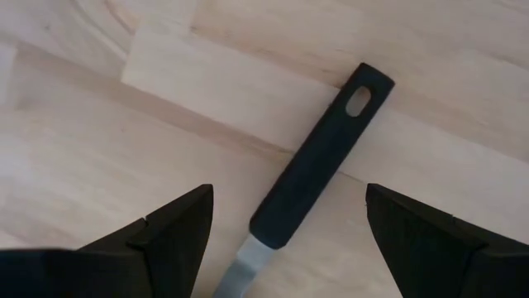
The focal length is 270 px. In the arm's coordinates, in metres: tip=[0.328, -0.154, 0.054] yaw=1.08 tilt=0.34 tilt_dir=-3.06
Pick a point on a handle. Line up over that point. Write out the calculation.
Handle: pixel (318, 166)
Going straight down, the gripper lands at: (299, 179)
Error right in the image ≈ 0.011 m
Error up in the image ≈ 0.008 m
Image right, in the arm's axes = (cos(yaw), sin(yaw)) = (cos(1.08), sin(1.08)) = (0.471, 0.882)
Image up, in the arm's axes = (-sin(yaw), cos(yaw)) = (-0.882, 0.471)
Move = error right × image right + error up × image up = 0.011 × (0.471, 0.882) + 0.008 × (-0.882, 0.471) = (-0.002, 0.013) m
New position = tip + move = (0.328, -0.154) + (-0.002, 0.013) = (0.326, -0.141) m
Distance to move = √((-0.002)² + 0.013²) = 0.013 m
Lined up before moving (within 0.02 m)? 0.013 < 0.02, so yes
